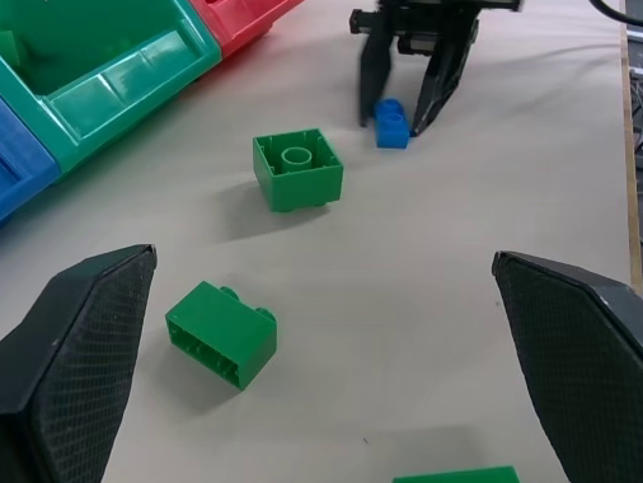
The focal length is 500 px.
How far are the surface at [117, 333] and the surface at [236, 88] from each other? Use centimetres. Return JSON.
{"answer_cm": 24.6}
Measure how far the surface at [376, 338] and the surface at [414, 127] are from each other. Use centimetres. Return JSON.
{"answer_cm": 13.6}
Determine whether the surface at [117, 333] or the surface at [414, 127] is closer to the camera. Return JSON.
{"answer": "surface at [117, 333]"}
